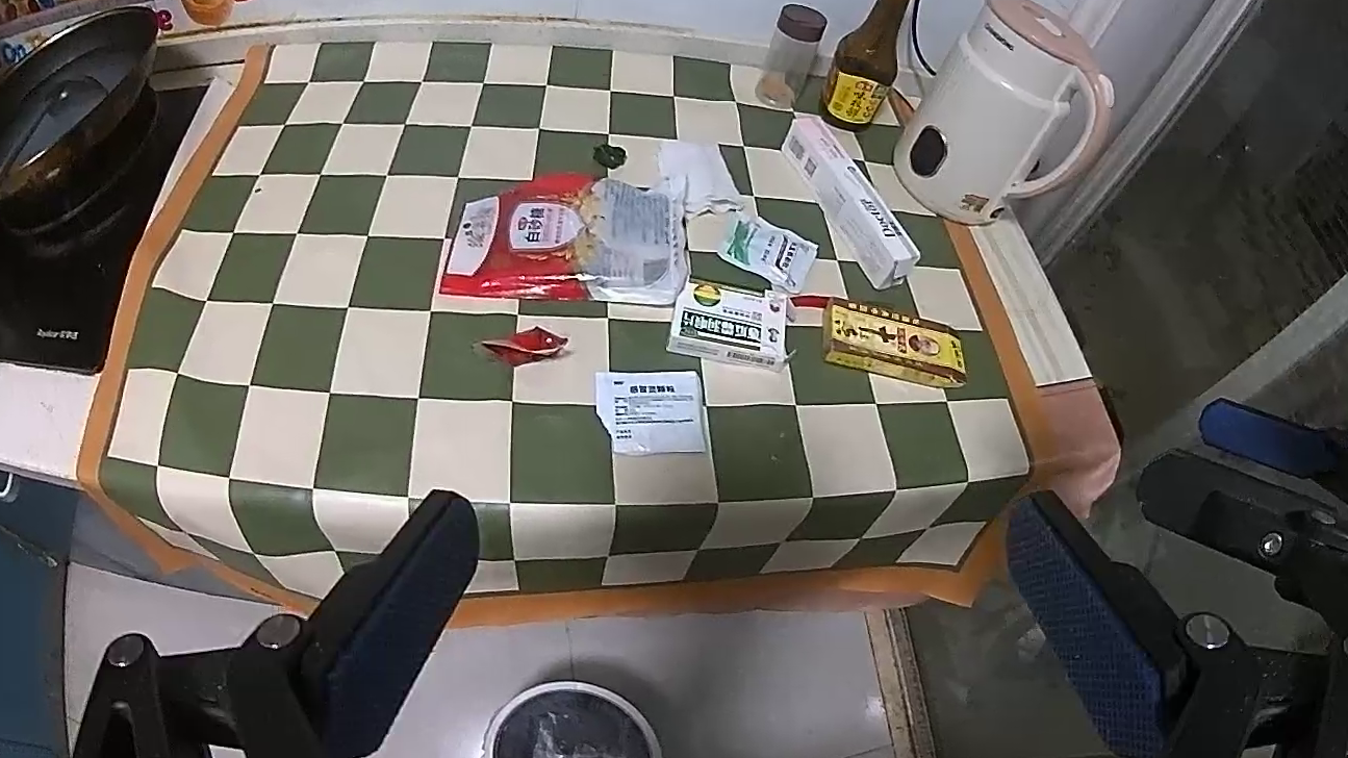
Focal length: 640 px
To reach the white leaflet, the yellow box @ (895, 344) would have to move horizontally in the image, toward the left.
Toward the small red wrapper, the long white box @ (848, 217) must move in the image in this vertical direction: down.
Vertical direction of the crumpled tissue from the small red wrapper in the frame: up
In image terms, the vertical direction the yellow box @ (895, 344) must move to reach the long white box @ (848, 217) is up.
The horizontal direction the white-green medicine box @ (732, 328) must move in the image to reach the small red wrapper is left.
